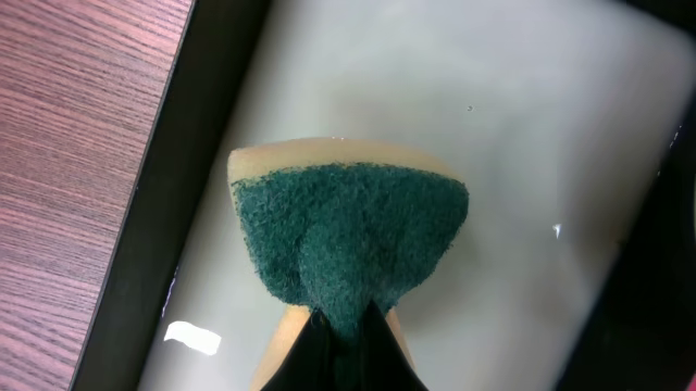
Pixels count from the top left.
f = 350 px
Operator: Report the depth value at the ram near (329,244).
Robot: I can't find the ram in this picture.
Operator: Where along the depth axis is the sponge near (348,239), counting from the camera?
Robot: Approx. 87 mm.
